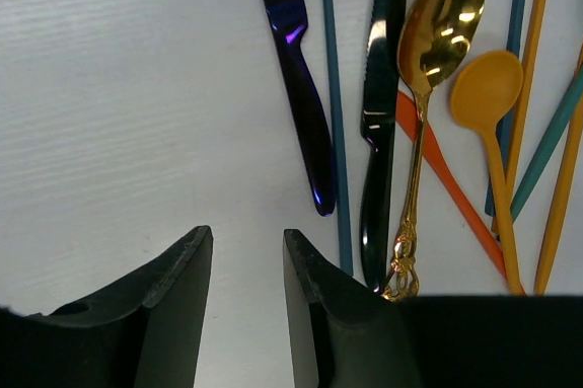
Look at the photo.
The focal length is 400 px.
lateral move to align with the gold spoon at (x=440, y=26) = 0.09 m right
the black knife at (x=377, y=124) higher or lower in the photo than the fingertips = higher
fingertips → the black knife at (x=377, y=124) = 0.11 m
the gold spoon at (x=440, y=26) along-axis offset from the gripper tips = 0.09 m
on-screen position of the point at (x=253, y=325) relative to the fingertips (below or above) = below
